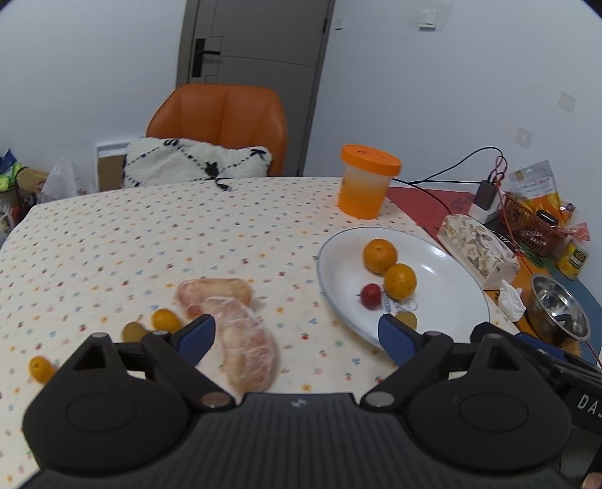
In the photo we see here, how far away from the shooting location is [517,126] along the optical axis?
592 mm

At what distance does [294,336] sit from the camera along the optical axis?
0.815 feet

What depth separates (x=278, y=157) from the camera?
816 mm

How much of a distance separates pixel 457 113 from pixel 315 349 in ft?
3.18

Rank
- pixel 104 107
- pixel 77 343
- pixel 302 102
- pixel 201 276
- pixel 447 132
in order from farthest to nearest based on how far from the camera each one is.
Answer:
pixel 302 102 > pixel 104 107 > pixel 447 132 > pixel 201 276 > pixel 77 343

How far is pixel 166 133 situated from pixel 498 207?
3.254 feet

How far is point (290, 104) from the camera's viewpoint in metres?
1.59

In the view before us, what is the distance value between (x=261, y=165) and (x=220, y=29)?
1.08 m

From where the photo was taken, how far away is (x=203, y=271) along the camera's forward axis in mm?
296

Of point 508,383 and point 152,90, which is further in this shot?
point 152,90

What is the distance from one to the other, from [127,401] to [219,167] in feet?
2.66

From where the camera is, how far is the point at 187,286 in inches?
9.31

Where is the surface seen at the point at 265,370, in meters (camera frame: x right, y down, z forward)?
(-0.025, 0.089, 0.197)

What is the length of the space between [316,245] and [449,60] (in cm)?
95.0

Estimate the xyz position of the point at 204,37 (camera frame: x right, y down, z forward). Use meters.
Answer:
(-0.509, -1.162, 1.128)

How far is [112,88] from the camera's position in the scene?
3.561 ft

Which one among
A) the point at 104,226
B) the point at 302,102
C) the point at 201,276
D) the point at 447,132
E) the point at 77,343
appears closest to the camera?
the point at 77,343

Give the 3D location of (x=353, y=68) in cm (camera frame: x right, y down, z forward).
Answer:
(29.2, -98.0, 124.7)

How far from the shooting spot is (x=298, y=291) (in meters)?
0.30

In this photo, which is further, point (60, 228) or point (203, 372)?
point (60, 228)

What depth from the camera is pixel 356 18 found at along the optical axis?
1.11 m

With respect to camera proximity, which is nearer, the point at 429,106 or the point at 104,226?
the point at 104,226

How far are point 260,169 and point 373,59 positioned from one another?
2.925 ft
